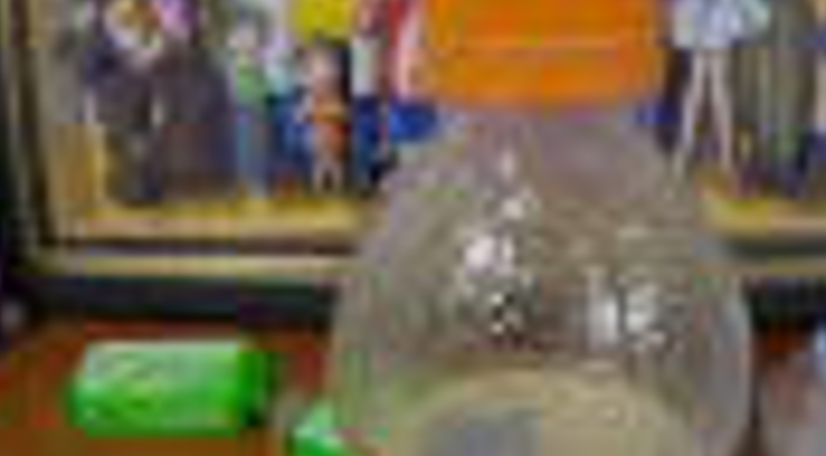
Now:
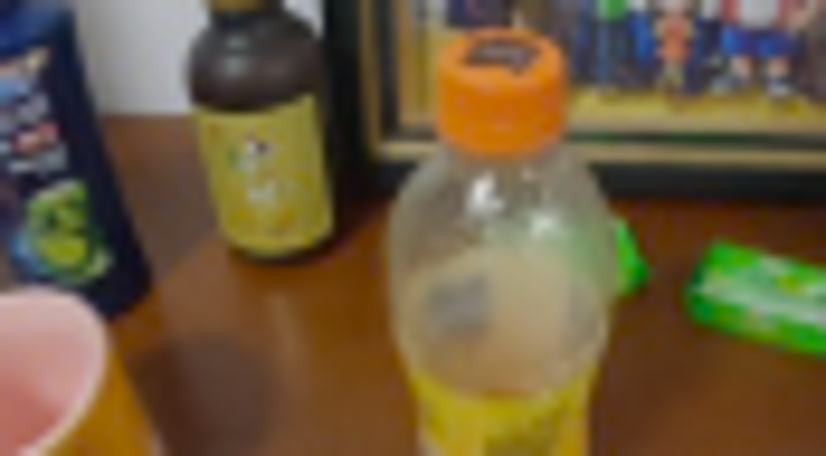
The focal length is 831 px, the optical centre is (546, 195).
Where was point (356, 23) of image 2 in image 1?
[4, 118]
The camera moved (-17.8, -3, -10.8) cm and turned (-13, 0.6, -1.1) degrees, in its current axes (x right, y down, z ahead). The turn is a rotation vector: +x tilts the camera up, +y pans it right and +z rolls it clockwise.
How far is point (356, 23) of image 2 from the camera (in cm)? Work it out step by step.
Same point in image 1: (4, 118)
Lens distortion: too large to triangulate
Estimated depth ~ 44.6 cm
